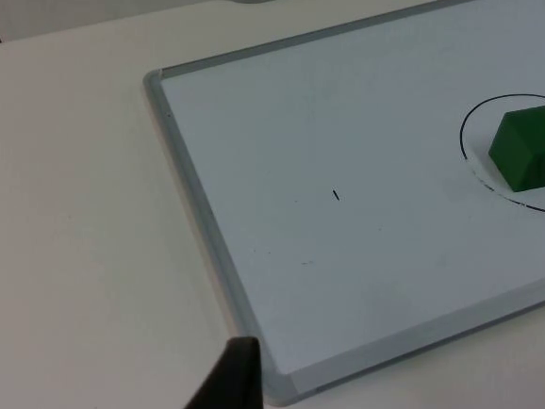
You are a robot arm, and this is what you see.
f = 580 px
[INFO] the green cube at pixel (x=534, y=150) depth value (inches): 18.7
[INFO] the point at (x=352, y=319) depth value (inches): 17.0
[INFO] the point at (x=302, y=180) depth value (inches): 20.8
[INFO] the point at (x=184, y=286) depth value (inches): 18.0
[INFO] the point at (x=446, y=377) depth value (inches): 15.8
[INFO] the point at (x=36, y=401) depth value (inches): 15.7
